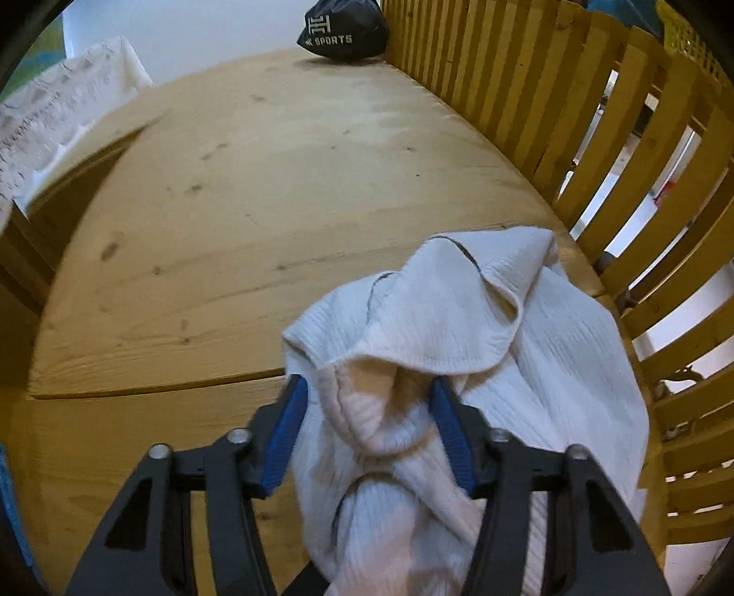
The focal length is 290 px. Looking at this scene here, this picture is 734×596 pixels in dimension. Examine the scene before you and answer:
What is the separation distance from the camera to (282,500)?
0.141 m

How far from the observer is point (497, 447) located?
2.59 inches

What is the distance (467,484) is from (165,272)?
29.0 cm

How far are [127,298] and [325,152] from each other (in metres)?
0.288

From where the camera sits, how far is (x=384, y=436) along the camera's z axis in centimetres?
10.2

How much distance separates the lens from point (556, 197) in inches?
11.46

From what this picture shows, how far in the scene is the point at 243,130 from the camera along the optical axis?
1.248 feet

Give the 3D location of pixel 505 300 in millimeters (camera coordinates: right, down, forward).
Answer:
(86, 1, 163)

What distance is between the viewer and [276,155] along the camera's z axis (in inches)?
13.00

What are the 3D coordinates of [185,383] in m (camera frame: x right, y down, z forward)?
(-0.137, 0.063, 0.177)

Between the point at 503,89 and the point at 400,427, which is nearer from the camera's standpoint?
the point at 400,427

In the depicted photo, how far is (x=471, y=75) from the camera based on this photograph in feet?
1.191

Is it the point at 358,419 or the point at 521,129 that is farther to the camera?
the point at 521,129

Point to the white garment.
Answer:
(464, 331)

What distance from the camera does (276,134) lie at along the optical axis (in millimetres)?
365

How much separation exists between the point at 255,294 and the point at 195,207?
160 mm

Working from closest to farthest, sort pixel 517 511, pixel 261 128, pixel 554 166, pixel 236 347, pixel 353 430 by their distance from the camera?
pixel 517 511, pixel 353 430, pixel 236 347, pixel 554 166, pixel 261 128

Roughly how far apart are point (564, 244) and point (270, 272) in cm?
30.9
